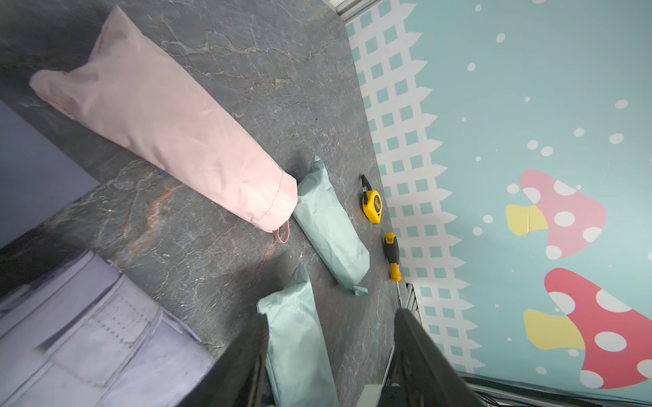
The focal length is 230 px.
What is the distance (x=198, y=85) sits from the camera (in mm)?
171

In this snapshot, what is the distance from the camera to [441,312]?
67.3 centimetres

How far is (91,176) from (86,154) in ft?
0.04

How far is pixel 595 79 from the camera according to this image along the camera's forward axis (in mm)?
417

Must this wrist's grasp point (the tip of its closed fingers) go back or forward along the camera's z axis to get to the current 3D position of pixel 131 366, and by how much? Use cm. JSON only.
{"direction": "forward", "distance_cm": 2.2}

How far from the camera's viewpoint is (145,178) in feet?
0.54

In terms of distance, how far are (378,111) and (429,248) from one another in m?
0.39

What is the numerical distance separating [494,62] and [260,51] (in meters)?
0.48

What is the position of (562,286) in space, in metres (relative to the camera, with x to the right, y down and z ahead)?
(0.531, 0.189, 0.517)

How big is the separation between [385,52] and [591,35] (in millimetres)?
376

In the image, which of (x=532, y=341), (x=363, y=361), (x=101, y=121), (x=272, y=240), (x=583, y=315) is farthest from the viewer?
(x=532, y=341)

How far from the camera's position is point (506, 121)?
0.49 metres

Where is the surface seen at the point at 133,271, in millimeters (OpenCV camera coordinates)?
(-130, 46, 151)

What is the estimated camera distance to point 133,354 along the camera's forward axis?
0.12 m

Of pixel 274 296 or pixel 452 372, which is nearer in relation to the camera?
pixel 452 372

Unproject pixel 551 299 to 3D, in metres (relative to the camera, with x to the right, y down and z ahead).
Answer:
(0.522, 0.225, 0.533)

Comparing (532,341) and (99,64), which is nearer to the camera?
(99,64)

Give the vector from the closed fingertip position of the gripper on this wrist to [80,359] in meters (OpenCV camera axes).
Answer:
(-0.111, 0.017, 0.006)

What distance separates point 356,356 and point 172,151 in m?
0.38

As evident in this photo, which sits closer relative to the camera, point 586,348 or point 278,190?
point 278,190

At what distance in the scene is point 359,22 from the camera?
59.2 centimetres

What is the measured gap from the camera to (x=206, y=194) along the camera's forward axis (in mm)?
174

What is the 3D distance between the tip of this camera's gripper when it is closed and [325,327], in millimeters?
247

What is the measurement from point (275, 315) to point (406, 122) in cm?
54.2

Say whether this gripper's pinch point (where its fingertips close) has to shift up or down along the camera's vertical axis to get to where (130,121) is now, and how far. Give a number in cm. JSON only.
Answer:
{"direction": "up", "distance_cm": 9.2}

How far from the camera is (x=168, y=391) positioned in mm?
134

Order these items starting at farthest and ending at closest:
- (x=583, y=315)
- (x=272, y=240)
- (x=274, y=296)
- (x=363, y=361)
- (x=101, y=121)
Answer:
(x=583, y=315)
(x=363, y=361)
(x=272, y=240)
(x=274, y=296)
(x=101, y=121)
